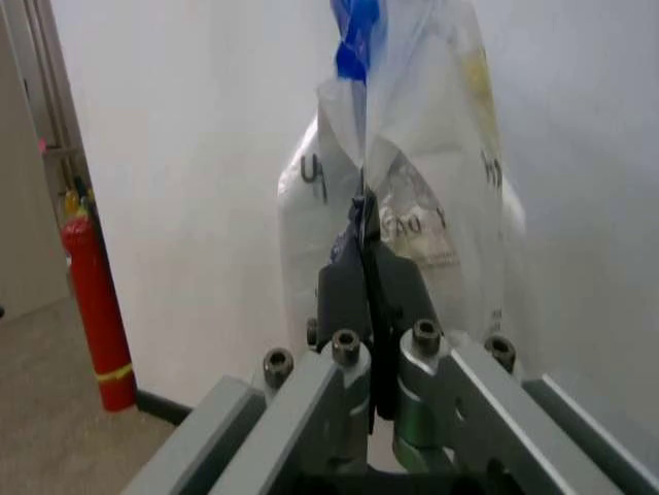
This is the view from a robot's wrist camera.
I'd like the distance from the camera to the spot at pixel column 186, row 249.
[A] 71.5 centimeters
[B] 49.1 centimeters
[A] 71.5 centimeters
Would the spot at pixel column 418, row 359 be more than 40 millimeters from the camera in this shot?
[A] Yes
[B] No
[A] Yes
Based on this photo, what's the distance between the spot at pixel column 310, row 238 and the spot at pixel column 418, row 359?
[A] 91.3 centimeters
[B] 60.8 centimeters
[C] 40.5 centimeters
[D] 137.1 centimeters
[C] 40.5 centimeters
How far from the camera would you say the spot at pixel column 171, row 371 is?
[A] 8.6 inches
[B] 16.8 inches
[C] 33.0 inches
[C] 33.0 inches
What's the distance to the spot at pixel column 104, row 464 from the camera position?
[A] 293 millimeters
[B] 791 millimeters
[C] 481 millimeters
[B] 791 millimeters
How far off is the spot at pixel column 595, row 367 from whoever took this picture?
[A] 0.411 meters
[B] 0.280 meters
[A] 0.411 meters
